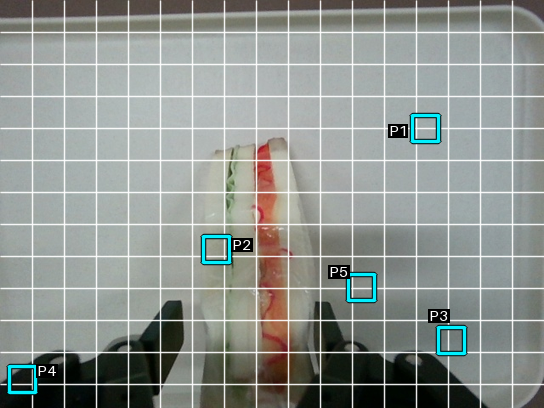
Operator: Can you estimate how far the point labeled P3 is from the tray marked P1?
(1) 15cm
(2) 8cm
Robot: (1) 15cm
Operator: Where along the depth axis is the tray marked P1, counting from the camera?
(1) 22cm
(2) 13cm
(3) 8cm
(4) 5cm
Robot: (1) 22cm
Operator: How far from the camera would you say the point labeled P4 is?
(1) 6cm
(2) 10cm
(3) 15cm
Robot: (2) 10cm
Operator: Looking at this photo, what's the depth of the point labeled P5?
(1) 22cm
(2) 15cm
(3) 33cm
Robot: (1) 22cm
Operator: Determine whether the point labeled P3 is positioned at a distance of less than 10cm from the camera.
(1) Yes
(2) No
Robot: (2) No
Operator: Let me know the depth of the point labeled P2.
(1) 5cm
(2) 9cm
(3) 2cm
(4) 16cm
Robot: (4) 16cm
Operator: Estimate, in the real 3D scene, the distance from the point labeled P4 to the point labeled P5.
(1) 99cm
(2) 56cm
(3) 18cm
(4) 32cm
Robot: (3) 18cm
